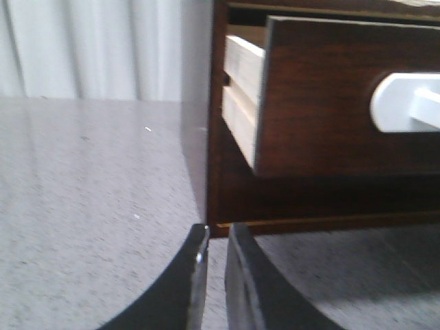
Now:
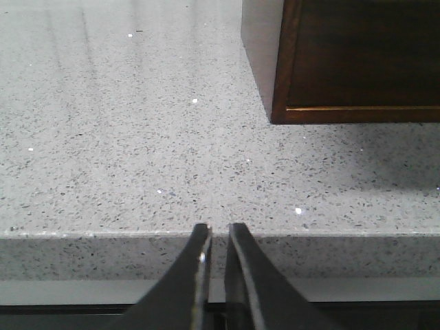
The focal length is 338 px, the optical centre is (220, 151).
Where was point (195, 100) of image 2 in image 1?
[137, 216]
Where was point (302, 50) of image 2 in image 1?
[227, 180]
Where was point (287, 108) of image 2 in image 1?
[218, 224]
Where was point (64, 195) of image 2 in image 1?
out of view
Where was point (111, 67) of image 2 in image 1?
[56, 181]
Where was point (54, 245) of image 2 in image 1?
out of view
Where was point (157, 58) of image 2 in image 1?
[102, 169]
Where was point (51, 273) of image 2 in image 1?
out of view
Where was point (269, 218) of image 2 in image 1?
out of view
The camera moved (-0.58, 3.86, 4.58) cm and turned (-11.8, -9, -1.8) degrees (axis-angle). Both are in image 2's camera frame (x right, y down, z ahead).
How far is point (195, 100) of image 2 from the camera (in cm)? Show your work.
Same point in image 1: (137, 216)
Lens distortion: small
With the camera's turn undone = (137, 216) rotated by (11.8, 9, 1.8) degrees = (192, 143)
Disparity in y = 143 - 100 = 43 px
Pixels from centre = 143 - 151 = -8 px
Depth = (focal length * move down - pixels from centre * move ahead) / disparity = (338 * 3.86 - (-8) * 4.58) / 43 = (1304.68 - (-36.64)) / 43 = 1341.32 / 43 = 31.2 cm
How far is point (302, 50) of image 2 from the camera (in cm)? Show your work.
Same point in image 1: (227, 180)
Lens distortion: small
With the camera's turn undone = (227, 180) rotated by (11.8, 9, 1.8) degrees = (281, 111)
Disparity in y = 111 - 50 = 61 px
Pixels from centre = 111 - 151 = -40 px
Depth = (focal length * move down - pixels from centre * move ahead) / disparity = (338 * 3.86 - (-40) * 4.58) / 61 = (1304.68 - (-183.2)) / 61 = 1487.88 / 61 = 24.4 cm
